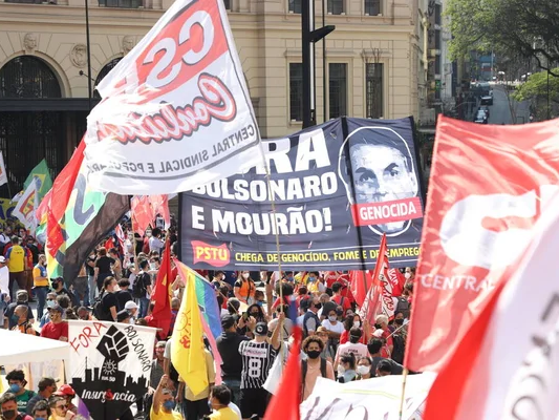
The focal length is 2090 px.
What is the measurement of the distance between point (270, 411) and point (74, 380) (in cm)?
778

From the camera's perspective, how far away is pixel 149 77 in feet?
54.4

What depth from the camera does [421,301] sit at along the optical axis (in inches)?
318

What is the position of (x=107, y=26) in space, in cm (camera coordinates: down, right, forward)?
(-673, -632, 7687)

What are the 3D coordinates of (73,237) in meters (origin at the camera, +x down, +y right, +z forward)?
(0.27, -1.98, 20.11)

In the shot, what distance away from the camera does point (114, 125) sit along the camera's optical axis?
54.0ft

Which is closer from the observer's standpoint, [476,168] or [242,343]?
[476,168]

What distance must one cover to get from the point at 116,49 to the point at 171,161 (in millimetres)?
61732

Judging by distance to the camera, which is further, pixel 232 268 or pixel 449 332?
pixel 232 268

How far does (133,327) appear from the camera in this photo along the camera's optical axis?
1722 cm

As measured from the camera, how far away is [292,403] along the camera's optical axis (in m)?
9.23

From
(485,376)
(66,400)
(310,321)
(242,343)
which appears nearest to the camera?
(485,376)

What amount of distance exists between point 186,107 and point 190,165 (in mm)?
630

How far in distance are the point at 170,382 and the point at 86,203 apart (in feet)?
10.6

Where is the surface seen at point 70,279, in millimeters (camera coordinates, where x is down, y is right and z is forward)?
(661, -1979, 19840)

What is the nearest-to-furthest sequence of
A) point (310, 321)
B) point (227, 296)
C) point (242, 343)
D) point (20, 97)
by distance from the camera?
1. point (242, 343)
2. point (310, 321)
3. point (227, 296)
4. point (20, 97)

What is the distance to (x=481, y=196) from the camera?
8.33m

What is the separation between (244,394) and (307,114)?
9.04 m

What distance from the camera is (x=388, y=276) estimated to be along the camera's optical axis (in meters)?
23.0

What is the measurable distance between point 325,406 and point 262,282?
74.8 ft

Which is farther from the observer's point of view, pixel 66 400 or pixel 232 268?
pixel 232 268

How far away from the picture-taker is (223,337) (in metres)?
18.5

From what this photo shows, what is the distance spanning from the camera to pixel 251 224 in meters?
19.0
